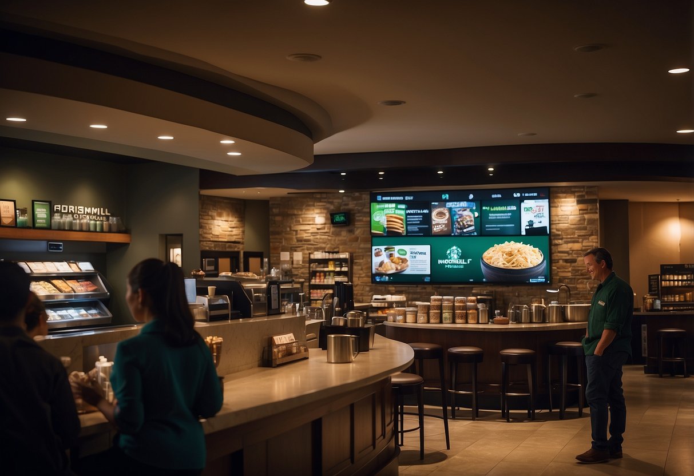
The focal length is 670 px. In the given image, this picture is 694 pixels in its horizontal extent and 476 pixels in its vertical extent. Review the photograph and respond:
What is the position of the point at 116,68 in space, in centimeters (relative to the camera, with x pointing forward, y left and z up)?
(464, 159, 117)

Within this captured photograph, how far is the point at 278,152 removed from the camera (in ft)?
21.8

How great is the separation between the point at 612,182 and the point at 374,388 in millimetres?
7188

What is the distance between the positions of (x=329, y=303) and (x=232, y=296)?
5584 millimetres

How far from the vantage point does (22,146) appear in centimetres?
866

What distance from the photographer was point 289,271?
38.4ft

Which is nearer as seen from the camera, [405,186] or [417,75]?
[417,75]

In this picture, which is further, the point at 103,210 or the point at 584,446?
the point at 103,210

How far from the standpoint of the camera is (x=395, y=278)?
11.1 m

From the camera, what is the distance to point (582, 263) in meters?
10.5

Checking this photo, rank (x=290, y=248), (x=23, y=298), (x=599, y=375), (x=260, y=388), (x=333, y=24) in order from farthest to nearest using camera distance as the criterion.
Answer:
1. (x=290, y=248)
2. (x=599, y=375)
3. (x=333, y=24)
4. (x=260, y=388)
5. (x=23, y=298)

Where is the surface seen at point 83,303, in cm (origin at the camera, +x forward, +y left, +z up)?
(863, 338, -84)

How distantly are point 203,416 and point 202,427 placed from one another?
0.15 feet

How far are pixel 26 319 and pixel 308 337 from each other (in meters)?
3.20

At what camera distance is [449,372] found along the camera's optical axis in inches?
303

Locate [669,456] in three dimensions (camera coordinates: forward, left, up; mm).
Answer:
(5531, -2647, -1794)

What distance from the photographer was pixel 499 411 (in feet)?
24.7

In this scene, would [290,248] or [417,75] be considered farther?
[290,248]

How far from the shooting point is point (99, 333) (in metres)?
3.26

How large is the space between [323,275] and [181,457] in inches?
363

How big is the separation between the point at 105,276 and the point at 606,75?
7.91 metres

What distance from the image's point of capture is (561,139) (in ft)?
28.9

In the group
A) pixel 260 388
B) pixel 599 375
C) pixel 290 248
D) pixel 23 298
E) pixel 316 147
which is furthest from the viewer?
pixel 290 248
